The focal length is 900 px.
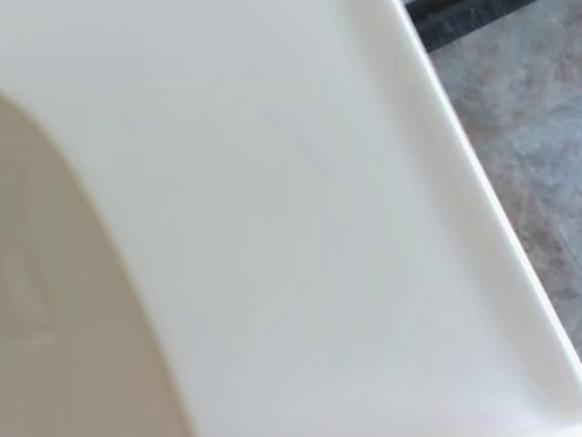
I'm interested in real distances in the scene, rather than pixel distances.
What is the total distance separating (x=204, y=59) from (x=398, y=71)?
0.199 ft

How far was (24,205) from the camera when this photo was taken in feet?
0.937

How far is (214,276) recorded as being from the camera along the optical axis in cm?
27.3

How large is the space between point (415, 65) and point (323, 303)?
0.079m

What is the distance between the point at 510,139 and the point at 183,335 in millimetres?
938

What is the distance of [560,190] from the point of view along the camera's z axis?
3.757ft

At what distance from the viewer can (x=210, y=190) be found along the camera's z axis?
277mm

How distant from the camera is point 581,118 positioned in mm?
1163

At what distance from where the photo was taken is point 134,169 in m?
0.279

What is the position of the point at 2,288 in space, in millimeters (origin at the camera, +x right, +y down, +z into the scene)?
(-93, 23, 288)

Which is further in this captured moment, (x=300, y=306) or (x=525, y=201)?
(x=525, y=201)

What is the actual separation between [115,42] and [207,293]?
0.280ft

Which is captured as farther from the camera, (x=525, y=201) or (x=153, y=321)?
(x=525, y=201)

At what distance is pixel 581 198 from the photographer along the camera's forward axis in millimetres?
1147

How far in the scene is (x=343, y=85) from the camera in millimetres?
283

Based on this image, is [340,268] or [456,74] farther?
[456,74]

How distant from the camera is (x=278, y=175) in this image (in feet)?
0.912

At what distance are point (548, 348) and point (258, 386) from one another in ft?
0.280

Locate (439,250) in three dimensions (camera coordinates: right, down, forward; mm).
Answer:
(45, 10, 275)

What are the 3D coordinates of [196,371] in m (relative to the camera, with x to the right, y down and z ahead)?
(-0.028, 0.046, 0.269)

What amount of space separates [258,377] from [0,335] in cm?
8.7
